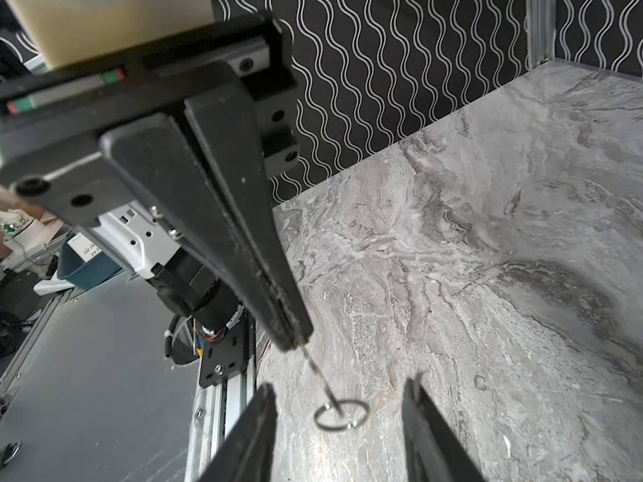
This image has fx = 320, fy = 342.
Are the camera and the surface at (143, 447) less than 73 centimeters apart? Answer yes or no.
Yes.
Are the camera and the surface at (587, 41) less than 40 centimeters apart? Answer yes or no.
No.
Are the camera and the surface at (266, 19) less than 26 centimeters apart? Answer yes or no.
Yes.
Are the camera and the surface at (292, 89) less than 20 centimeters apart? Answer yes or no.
Yes.
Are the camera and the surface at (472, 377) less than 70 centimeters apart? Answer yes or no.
Yes.
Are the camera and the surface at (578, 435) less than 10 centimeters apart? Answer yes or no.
No.
